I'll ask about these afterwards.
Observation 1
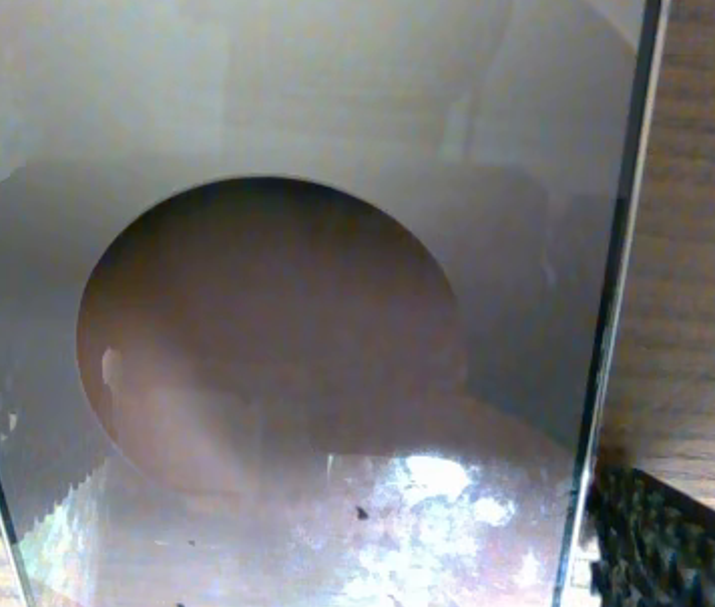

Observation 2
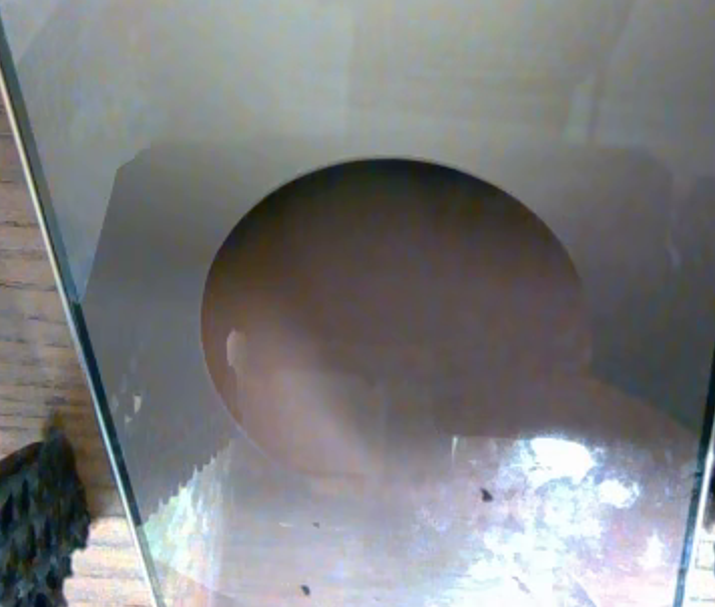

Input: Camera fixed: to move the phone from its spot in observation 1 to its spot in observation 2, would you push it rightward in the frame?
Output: yes
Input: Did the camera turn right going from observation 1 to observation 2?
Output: no
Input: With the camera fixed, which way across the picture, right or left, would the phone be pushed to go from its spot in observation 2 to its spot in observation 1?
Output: left
